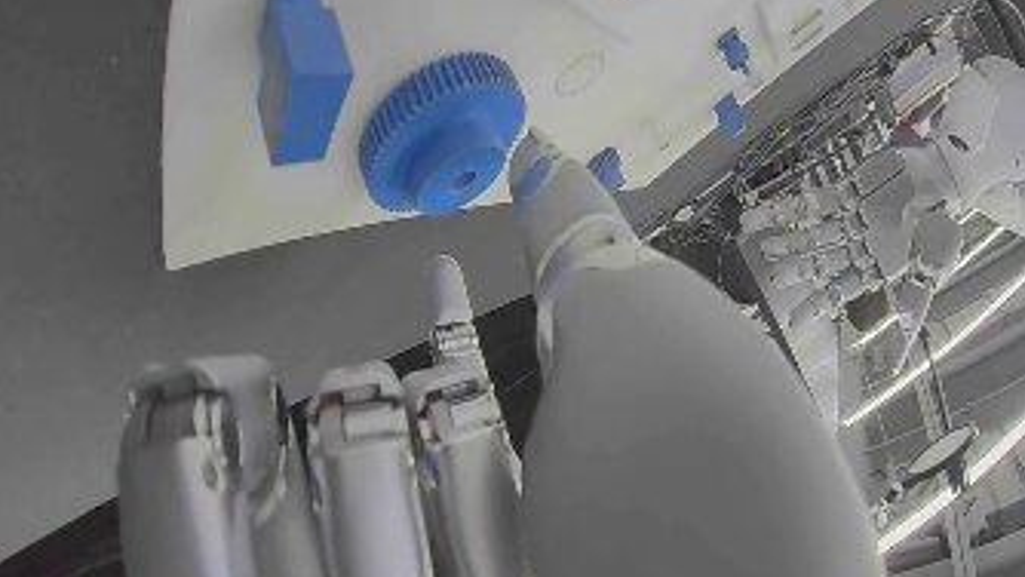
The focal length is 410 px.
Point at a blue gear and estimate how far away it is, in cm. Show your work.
Location: (446, 133)
Edges: (377, 202), (507, 72)
Apparent span = sqrt((507 - 377)**2 + (202 - 72)**2) = 184 px
Actual span ~ 5.7 cm
Depth = focal length * actual span / apparent span = 410 * 5.7 / 184 = 12.7 cm
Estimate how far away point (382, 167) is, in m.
0.123
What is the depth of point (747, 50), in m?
0.203
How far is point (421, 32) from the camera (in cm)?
10.0
